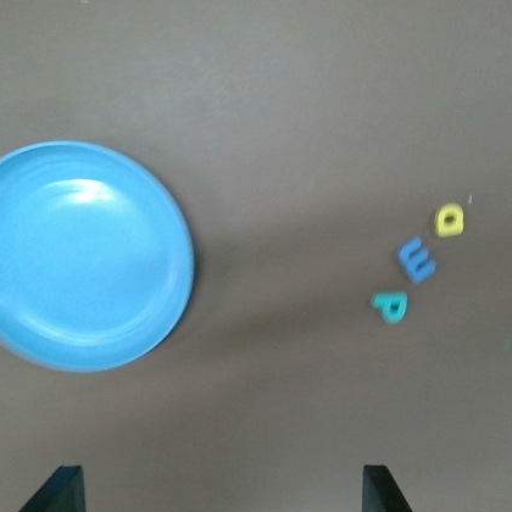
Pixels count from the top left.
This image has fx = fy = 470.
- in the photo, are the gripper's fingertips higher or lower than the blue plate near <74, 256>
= lower
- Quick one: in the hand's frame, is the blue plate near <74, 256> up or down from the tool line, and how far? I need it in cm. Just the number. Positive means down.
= -7.6
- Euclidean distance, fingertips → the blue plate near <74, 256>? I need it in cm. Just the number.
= 30.7
